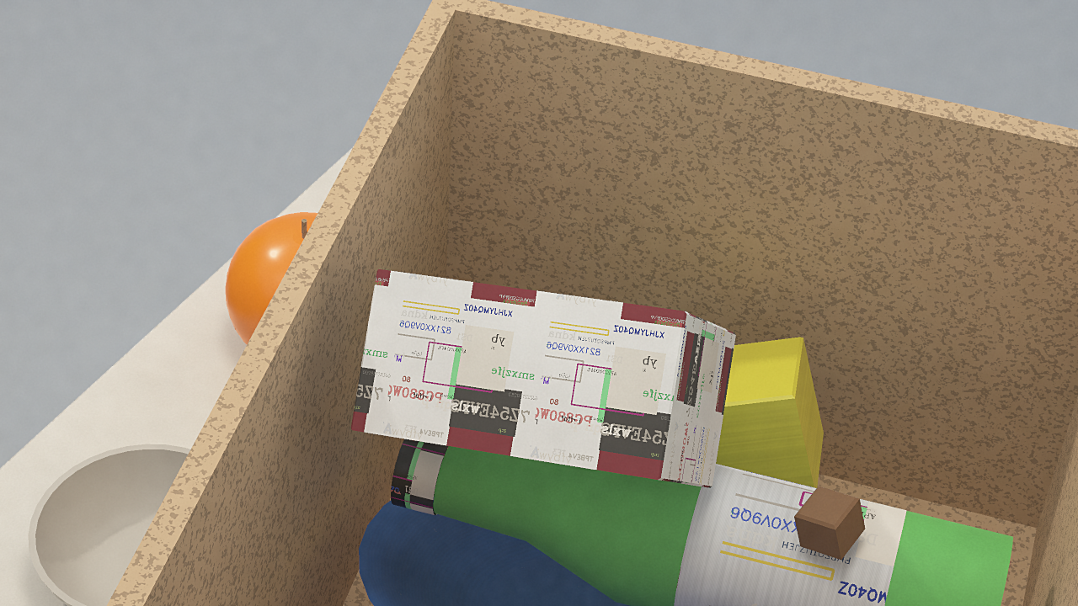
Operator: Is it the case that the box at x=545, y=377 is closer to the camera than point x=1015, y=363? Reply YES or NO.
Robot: YES.
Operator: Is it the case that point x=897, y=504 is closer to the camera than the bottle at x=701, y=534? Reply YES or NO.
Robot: NO.
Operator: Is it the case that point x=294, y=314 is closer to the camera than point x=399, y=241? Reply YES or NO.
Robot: YES.
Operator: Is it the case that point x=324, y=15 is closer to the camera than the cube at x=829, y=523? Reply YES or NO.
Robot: NO.
